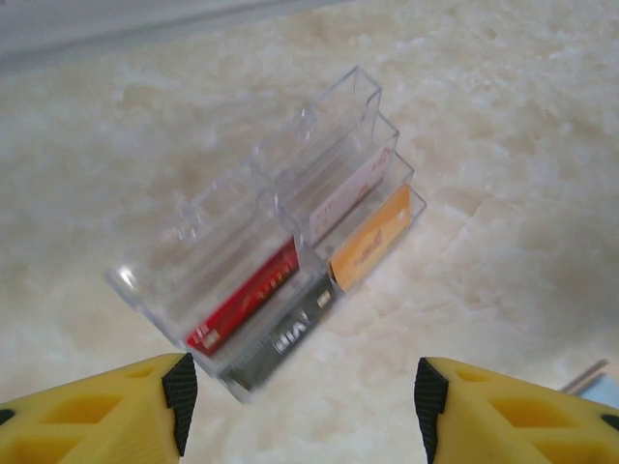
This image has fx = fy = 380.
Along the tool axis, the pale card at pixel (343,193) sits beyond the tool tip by 17.1 cm.
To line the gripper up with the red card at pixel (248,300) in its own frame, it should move 3.5 cm left and 6.5 cm down.
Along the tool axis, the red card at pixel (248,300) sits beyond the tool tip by 12.1 cm.
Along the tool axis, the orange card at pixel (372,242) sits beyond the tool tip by 17.7 cm.
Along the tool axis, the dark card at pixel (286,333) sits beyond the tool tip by 12.3 cm.
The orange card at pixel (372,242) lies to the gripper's right.
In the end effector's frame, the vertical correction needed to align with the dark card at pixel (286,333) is 9.3 cm down.
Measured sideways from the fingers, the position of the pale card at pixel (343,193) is 2.5 cm right.
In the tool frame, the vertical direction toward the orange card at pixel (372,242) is down.
